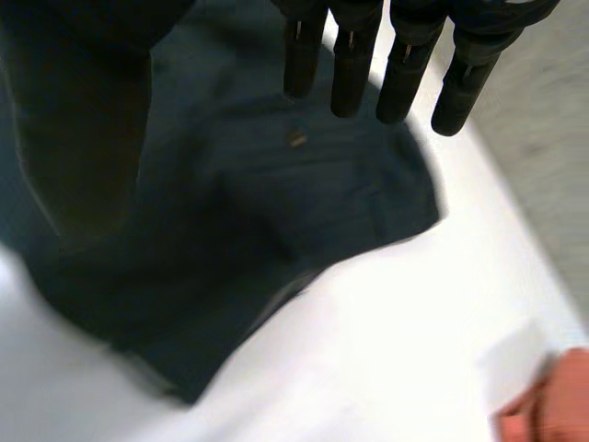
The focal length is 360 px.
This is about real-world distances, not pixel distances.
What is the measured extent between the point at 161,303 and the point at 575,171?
69.7 centimetres

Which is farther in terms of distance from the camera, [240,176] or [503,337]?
[503,337]

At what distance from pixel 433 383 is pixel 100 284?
30.1cm

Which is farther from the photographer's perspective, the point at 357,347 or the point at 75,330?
the point at 357,347

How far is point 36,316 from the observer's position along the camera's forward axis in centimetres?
19.5

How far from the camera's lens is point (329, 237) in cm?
33.6

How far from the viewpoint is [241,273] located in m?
0.271

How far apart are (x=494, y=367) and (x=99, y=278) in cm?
41.5

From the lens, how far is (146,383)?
0.211m

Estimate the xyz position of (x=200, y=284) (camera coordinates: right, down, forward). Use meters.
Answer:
(-0.063, 0.046, 0.251)

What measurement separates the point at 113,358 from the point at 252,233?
0.131 meters

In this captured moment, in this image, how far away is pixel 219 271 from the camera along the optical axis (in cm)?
26.3

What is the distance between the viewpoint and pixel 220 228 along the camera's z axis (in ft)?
0.918

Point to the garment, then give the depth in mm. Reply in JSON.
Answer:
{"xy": [259, 203], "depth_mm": 310}

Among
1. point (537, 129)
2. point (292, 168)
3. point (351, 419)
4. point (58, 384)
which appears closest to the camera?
point (58, 384)

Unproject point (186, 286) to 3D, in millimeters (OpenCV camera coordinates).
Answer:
(-71, 47, 245)

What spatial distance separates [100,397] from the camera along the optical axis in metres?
0.194

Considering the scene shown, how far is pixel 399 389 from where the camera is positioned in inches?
12.34
